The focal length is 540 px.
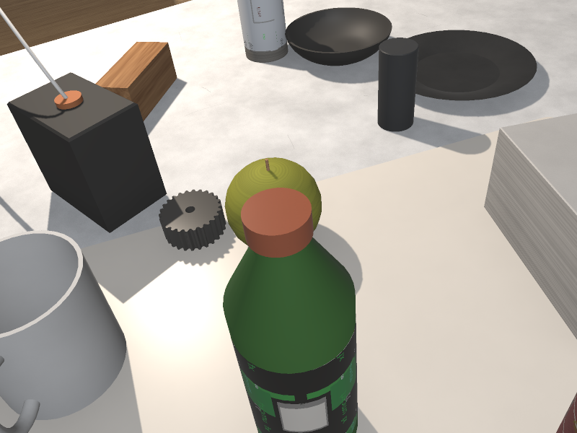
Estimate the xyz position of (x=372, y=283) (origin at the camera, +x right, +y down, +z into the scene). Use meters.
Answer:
(0.067, 0.054, 0.427)

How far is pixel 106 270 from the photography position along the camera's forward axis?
1.527ft

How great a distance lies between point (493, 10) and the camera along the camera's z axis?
782mm

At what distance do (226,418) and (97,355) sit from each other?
9.6 cm

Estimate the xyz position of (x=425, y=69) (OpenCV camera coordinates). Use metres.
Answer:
(0.170, -0.182, 0.666)

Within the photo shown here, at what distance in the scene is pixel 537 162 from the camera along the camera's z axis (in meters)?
0.39

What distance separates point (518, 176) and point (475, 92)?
23.4cm

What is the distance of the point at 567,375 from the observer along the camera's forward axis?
0.35 m

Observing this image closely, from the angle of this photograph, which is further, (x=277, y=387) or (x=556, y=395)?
(x=556, y=395)

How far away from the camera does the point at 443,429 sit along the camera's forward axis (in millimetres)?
336

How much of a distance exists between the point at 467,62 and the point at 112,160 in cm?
44.8

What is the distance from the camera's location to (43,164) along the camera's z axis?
521 millimetres

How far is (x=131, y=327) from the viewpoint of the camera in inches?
16.43

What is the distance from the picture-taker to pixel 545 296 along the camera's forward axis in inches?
15.81

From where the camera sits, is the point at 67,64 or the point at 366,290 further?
the point at 67,64

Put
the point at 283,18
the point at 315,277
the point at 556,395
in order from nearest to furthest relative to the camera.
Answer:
1. the point at 315,277
2. the point at 556,395
3. the point at 283,18

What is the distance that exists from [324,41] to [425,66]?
0.15 meters
